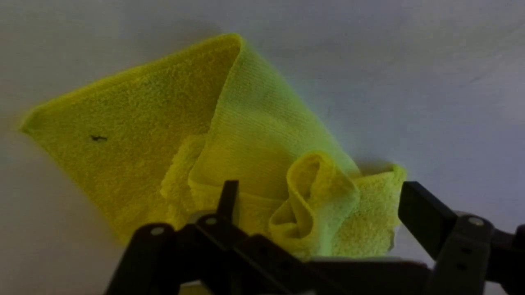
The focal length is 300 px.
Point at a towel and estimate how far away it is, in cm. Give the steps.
Location: (263, 123)
Edge pixels: (20, 126), (343, 151)
Apparent size = √((343 − 20)² + (151 − 126)²) = 324 px
True size ≈ 22.2 cm
Depth = focal length × true size ÷ apparent size = 300 × 22.2 ÷ 324 = 20.6 cm
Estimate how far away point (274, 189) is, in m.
0.198
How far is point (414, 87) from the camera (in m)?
0.191
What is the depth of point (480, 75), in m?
0.186
